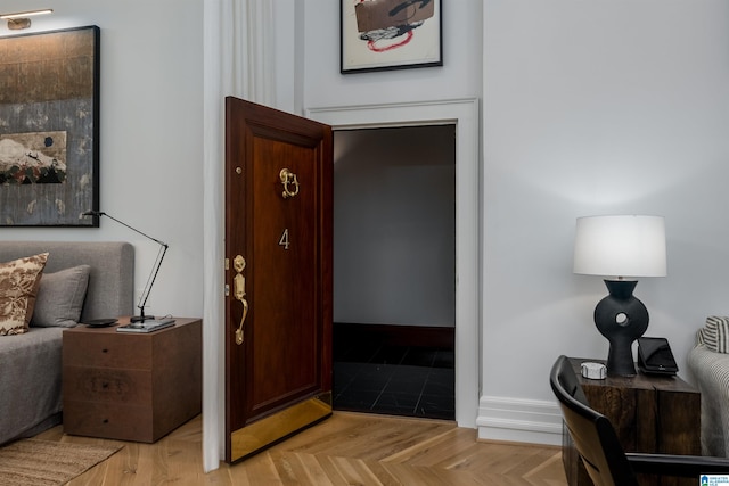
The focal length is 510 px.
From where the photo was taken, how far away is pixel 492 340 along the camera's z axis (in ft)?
9.85

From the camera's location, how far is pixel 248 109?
8.77ft

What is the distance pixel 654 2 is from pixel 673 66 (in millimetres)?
365

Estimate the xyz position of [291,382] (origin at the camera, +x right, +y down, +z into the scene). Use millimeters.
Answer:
(-441, 840, 3066)

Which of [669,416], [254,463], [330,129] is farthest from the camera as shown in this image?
[330,129]

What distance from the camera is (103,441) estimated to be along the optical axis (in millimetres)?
2934

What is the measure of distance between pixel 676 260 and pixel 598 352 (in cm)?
65

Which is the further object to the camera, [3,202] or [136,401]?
[3,202]

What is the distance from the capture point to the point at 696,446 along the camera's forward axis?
7.07 feet

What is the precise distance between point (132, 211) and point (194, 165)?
58cm

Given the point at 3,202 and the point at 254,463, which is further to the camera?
the point at 3,202

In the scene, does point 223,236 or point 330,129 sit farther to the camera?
point 330,129

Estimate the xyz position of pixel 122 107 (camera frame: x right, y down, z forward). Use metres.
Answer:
(-1.73, -0.97, 3.66)

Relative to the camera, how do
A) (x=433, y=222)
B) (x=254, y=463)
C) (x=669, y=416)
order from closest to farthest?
(x=669, y=416) < (x=254, y=463) < (x=433, y=222)

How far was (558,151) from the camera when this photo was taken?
291cm

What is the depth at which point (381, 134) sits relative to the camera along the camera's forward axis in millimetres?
5609

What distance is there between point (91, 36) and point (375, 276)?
11.2ft

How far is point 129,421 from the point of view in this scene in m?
2.90

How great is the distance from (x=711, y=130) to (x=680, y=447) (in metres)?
1.66

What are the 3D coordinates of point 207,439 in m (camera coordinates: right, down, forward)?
(-0.79, 0.99, 2.57)

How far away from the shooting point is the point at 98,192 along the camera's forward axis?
3.69 metres

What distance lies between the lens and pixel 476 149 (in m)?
3.19

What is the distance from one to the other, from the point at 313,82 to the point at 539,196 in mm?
1688
